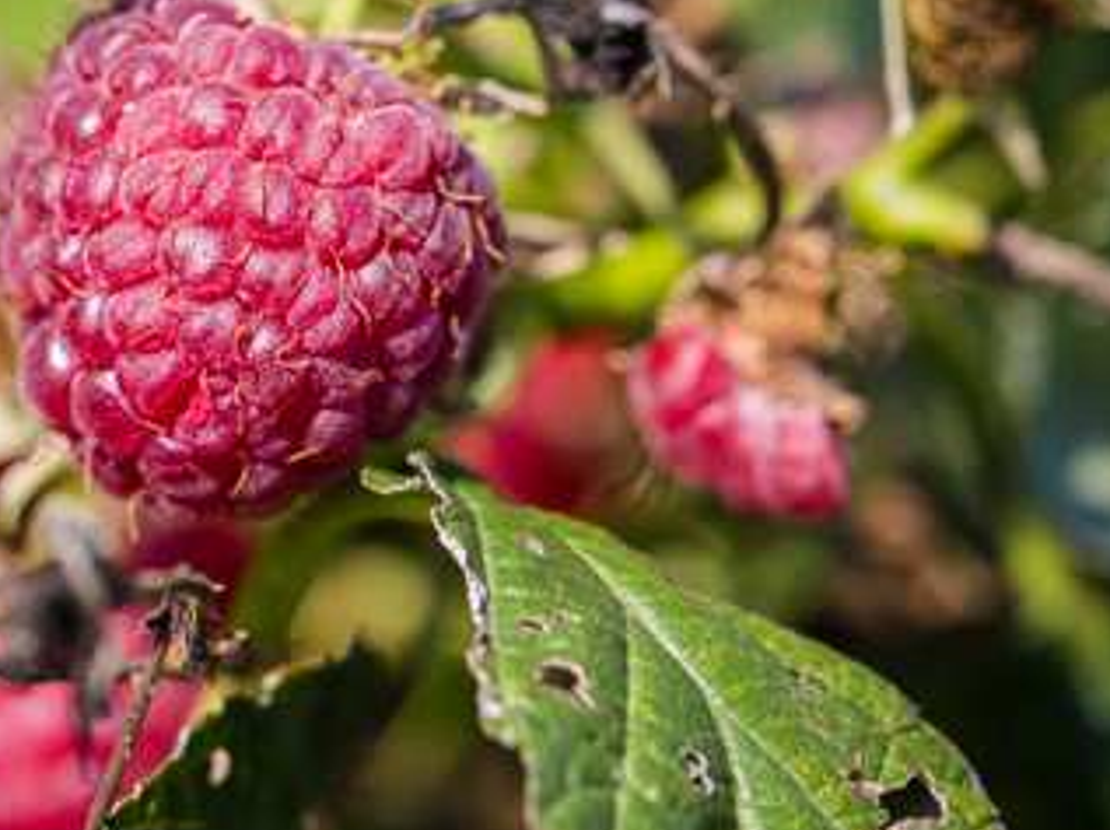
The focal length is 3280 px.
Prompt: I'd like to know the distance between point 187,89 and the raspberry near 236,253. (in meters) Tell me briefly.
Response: Taking depth into account, point 187,89 and the raspberry near 236,253 are 0.007 m apart.

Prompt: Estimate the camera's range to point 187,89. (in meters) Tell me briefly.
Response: The distance from the camera to point 187,89 is 0.121 m.

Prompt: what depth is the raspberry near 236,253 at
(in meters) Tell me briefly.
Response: Along the camera's viewing axis, the raspberry near 236,253 is 0.119 m out.

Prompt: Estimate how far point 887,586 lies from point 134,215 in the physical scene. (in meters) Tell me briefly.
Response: A string stretched from point 134,215 to point 887,586 would measure 0.062 m.

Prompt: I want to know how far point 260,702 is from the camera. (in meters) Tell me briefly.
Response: Point 260,702 lies at roughly 0.123 m from the camera.

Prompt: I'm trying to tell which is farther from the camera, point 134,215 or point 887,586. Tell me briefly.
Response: Of point 134,215 and point 887,586, the more remote from the camera is point 887,586.

